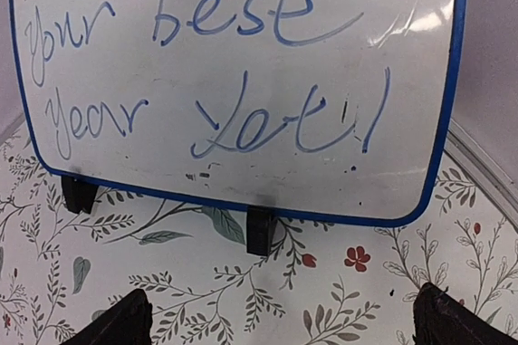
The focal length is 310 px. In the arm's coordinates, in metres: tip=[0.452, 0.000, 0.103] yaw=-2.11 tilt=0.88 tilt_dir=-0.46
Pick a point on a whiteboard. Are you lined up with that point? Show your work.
Whiteboard: at (227, 70)
Going straight down, the gripper lands at: (297, 296)
Error right in the picture: about -0.026 m
Error up in the picture: about 0.108 m
Picture right, in the arm's axes = (cos(yaw), sin(yaw)) = (cos(-2.11), sin(-2.11)) = (-0.513, -0.858)
Picture up, in the arm's axes = (-sin(yaw), cos(yaw)) = (0.858, -0.513)
Move = error right * picture right + error up * picture up = -0.026 * (-0.513, -0.858) + 0.108 * (0.858, -0.513) = (0.106, -0.033) m
New position = tip + move = (0.452, 0.000) + (0.106, -0.033) = (0.558, -0.033) m
Distance to move = sqrt(0.106^2 + (-0.033)^2) = 0.111 m
Lined up (within 0.02 m)? 0.111 >= 0.02, so no
